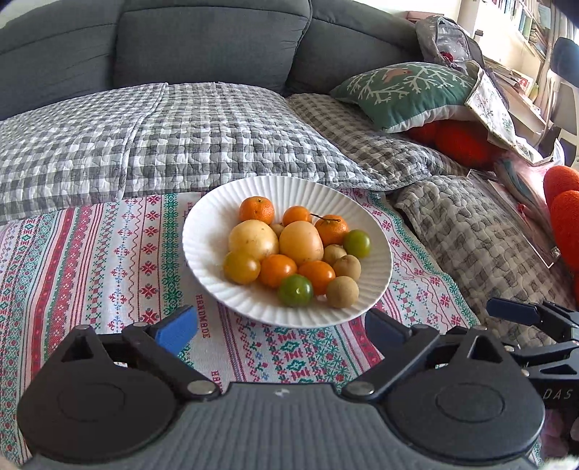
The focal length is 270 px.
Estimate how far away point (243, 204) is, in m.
0.282
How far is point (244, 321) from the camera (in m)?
0.229
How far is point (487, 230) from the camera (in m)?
0.306
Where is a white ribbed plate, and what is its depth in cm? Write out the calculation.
Location: (210, 222)
Opposite edges: (182, 233), (391, 270)
Size in the image = √((391 - 182)² + (270 - 233)²) = 212 px
Actual size ≈ 20.4 cm
Depth = focal length · actual size / size in the image = 270 · 20.4 / 212 = 26.0 cm
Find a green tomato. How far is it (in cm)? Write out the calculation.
Location: (296, 289)
Opposite edges: (278, 290), (313, 290)
Size in the image = 313 - 278 = 35 px
Actual size ≈ 2.8 cm
Depth = focal length · actual size / size in the image = 270 · 2.8 / 35 = 21.6 cm
